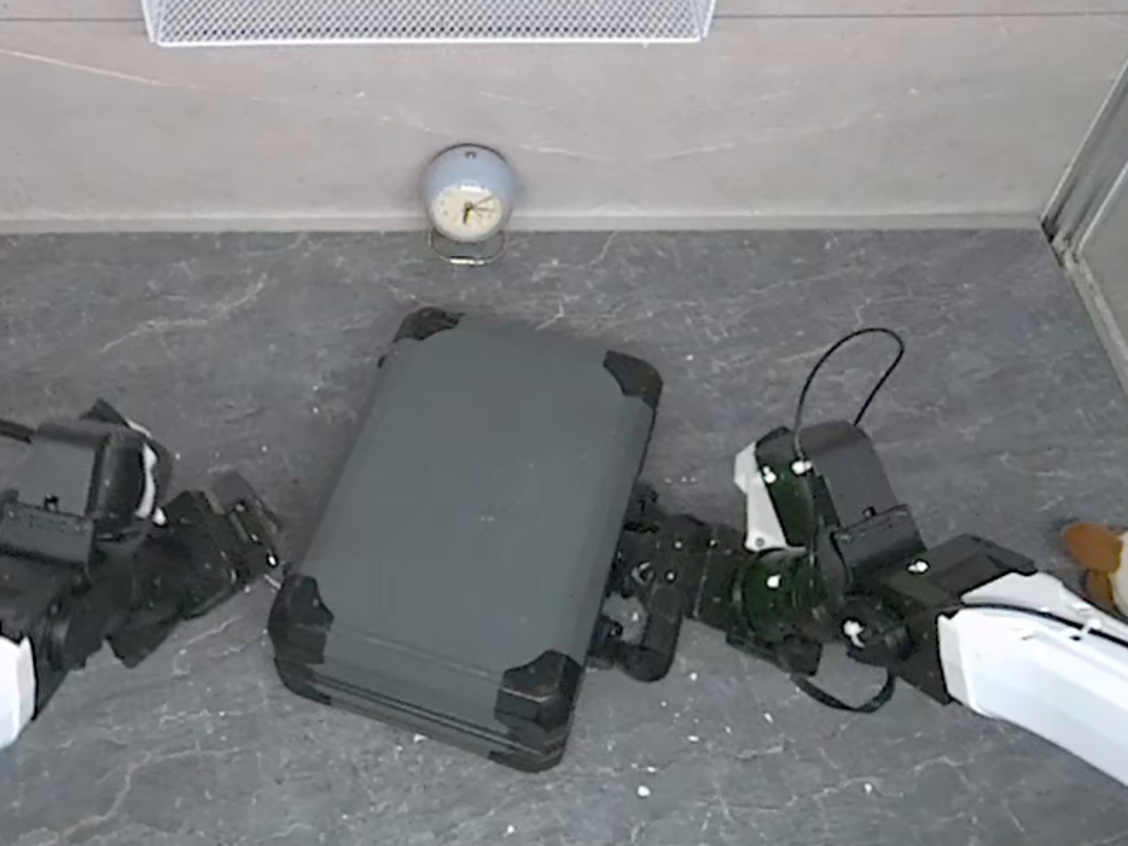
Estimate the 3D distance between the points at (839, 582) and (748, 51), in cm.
58.1
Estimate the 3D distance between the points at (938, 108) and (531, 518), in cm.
58.6
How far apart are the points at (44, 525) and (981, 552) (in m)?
0.488
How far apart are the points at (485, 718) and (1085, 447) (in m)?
0.601
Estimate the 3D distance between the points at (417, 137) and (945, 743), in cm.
67.2
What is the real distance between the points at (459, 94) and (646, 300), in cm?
25.9
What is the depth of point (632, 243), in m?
1.223
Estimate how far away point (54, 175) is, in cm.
122.1
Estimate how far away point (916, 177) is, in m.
1.234
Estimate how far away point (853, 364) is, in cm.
112.4
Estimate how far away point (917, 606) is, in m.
0.626
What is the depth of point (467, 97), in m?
1.155
